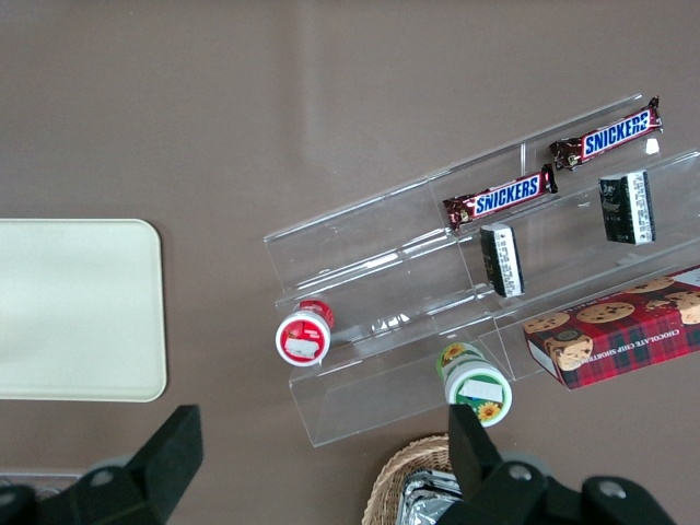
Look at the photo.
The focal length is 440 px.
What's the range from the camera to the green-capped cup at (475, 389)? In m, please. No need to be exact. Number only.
0.35

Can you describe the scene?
A clear divided organizer sits at an angle on a brownish-gray surface, holding snack bars, small dark packages and two small tubs. A pale rectangular board or tray lies to the left, and a plaid box with cookie pictures is at the right. Dark gripper parts and a woven basket with a silvery packet show along the bottom.

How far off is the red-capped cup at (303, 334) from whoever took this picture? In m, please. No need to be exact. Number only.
0.43

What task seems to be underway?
A robot seems to be sorting or picking packaged snacks around a clear organizer.

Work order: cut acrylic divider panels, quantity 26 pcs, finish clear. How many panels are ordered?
26 pcs

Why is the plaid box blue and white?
It isn't; the plaid is red and black.

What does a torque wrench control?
How tightly a fastener is turned

